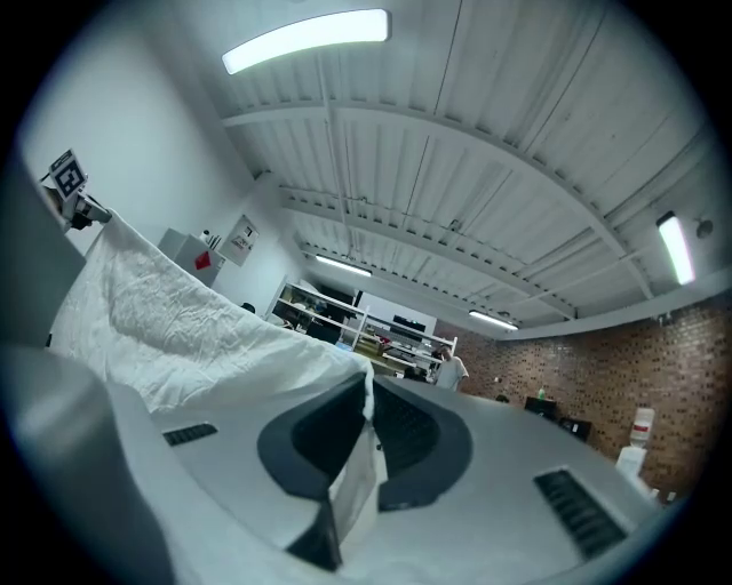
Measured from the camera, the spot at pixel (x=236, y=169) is 5.1 feet away.
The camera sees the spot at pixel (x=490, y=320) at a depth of 9.6 feet.
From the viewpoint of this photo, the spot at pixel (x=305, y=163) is 5.7 feet away.
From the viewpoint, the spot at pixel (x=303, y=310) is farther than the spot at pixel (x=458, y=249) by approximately 4.1 feet.
